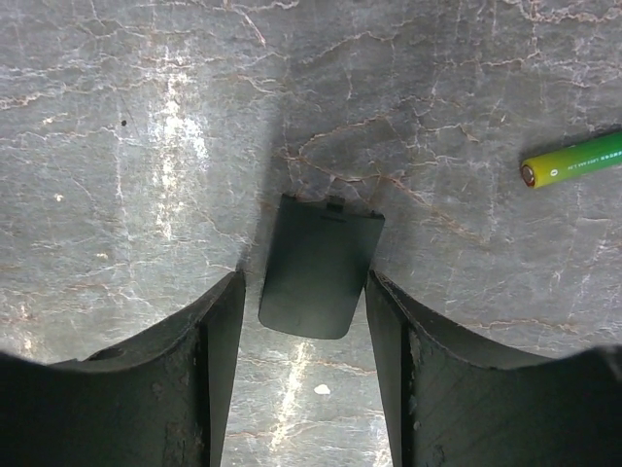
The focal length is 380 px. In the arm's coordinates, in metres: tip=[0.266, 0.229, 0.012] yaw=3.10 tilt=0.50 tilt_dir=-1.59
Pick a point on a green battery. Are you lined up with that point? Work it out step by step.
Green battery: at (601, 153)
Going straight down, the gripper lands at: (303, 280)
Offset right in the image ≈ 0.097 m
Offset up in the image ≈ 0.051 m
Image right, in the arm's axes = (cos(yaw), sin(yaw)) = (cos(3.10), sin(3.10)) = (-0.999, 0.042)
Image up, in the arm's axes = (-sin(yaw), cos(yaw)) = (-0.042, -0.999)
Move = offset right × image right + offset up × image up = 0.097 × (-0.999, 0.042) + 0.051 × (-0.042, -0.999) = (-0.099, -0.047) m
Target = tip + move = (0.266, 0.229) + (-0.099, -0.047) = (0.167, 0.182) m
Distance to move = √((-0.099)² + (-0.047)²) = 0.110 m
Lined up (within 0.02 m)? 0.110 ≥ 0.02, so no
